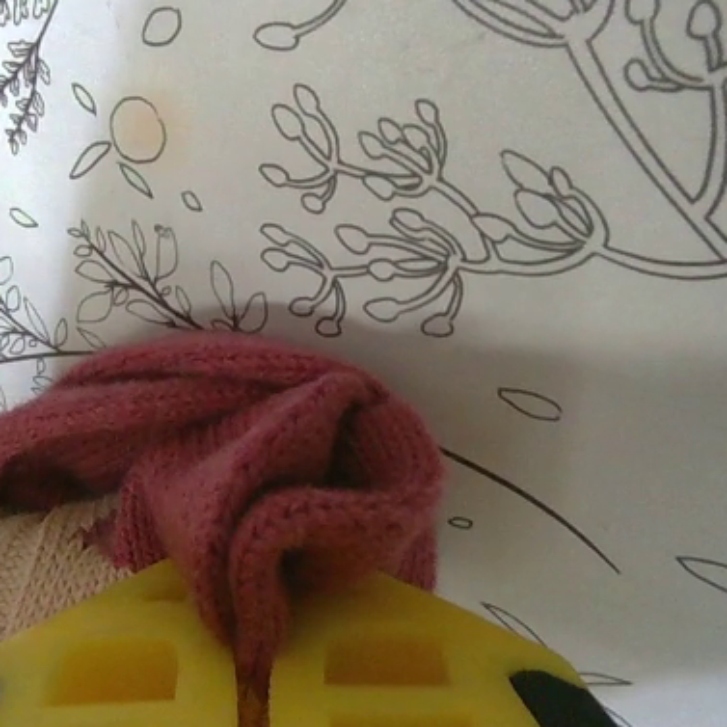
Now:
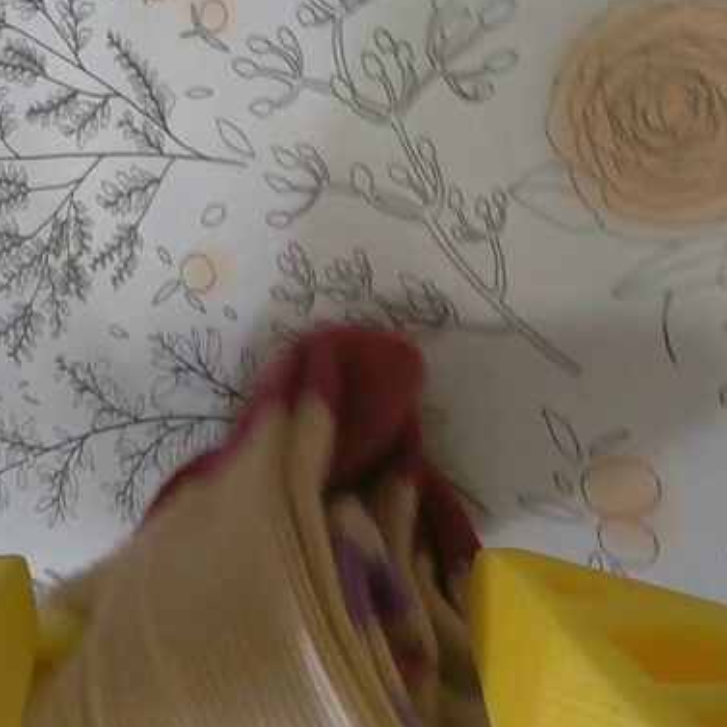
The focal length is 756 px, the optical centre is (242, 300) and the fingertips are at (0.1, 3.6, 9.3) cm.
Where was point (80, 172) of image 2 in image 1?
out of view
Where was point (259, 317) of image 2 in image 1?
[239, 211]
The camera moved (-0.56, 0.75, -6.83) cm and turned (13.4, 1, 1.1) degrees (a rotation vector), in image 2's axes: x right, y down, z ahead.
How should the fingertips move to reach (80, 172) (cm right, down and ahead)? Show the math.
In image 1: out of view, so can't triangulate
Depth by eye ≈ 18.1 cm
Right of the camera = (x - centre x) · depth / focal length = (80 - 242) · 18.1 / 756 = -3.9 cm
Down from the camera = (y - centre y) · depth / focal length = (172 - 300) · 18.1 / 756 = -3.1 cm
From the fingertips = (right, down, depth) - fingertips = (-3.9, -3.1, 18.1) - (0.1, 3.6, 9.3) = (-4.0, -6.7, 8.8) cm
Between the fingers? no
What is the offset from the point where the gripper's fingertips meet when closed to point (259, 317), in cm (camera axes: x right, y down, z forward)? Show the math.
In image 1: (239, 211)
Lens distortion: small
Corrected for the turn = (239, 211) rotated by (-13.4, -1, -1.1) degrees = (226, 389)
Parallax in y = 389 - 317 = 72 px
Pixels from centre = 389 - 300 = 89 px
Depth = (focal length · move down - pixels from centre · move ahead) / parallax = (756 · 0.75 - 89 · (-6.83)) / 72 = (567 - (-607.87)) / 72 = 1174.87 / 72 = 16.3 cm
Right of the camera = (x - centre x) · depth / focal length = (259 - 242) · 16.3 / 756 = 0.4 cm
Down from the camera = (y - centre y) · depth / focal length = (317 - 300) · 16.3 / 756 = 0.4 cm
From the fingertips = (right, down, depth) - fingertips = (0.4, 0.4, 16.3) - (0.1, 3.6, 9.3) = (0.3, -3.2, 7.0) cm
Between the fingers? no
